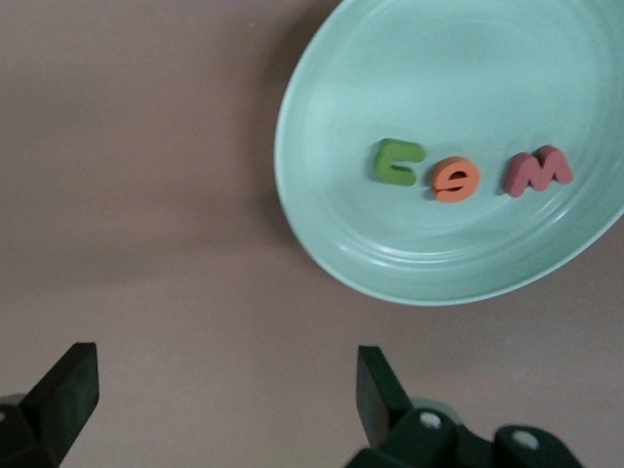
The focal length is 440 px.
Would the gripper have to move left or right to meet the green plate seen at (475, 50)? right
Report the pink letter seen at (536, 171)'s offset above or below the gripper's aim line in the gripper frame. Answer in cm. 6.3 up
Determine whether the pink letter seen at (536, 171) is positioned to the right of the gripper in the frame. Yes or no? Yes
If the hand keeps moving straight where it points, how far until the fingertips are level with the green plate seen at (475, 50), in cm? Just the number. 6.9
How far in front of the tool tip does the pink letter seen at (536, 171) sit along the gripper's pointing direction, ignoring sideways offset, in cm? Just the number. 8.5
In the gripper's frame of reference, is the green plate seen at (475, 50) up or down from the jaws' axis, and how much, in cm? 12.4 up
